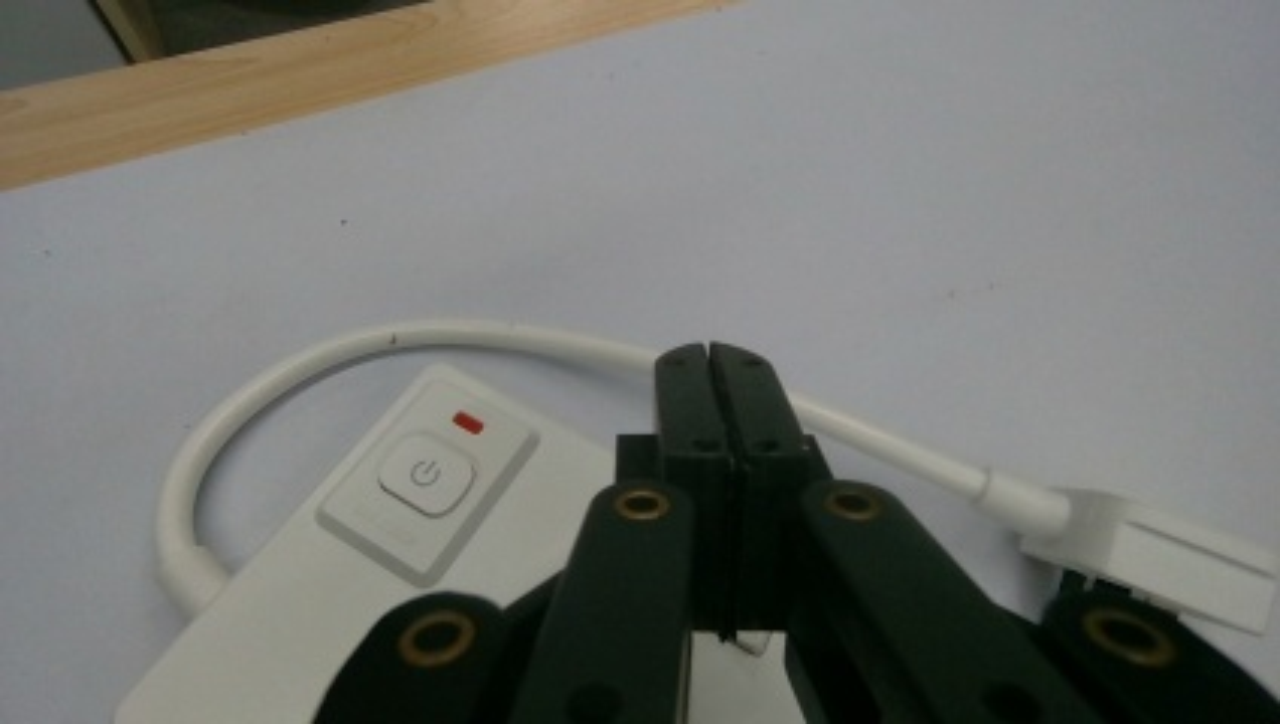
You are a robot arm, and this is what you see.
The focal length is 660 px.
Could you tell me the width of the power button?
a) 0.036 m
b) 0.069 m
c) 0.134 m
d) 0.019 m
d) 0.019 m
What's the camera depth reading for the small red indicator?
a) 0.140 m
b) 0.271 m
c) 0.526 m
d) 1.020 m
a) 0.140 m
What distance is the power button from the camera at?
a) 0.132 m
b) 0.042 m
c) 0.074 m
a) 0.132 m
